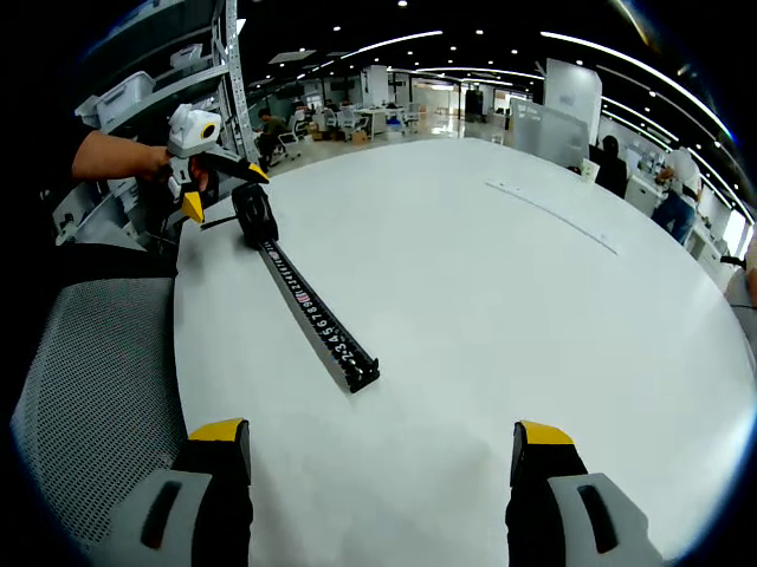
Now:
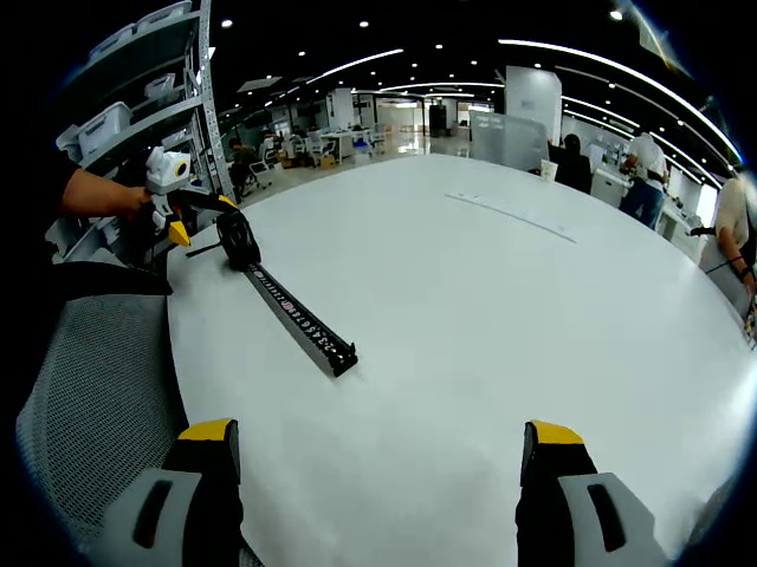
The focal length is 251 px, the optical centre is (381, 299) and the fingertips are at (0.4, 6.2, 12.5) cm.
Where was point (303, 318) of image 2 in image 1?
[319, 315]
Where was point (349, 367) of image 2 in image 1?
[368, 383]
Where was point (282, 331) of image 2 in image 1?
[293, 325]
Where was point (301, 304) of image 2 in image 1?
[318, 297]
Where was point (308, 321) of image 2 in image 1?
[324, 320]
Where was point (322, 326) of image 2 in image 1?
[340, 329]
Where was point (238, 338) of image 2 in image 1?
[245, 328]
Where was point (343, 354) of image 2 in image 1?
[364, 368]
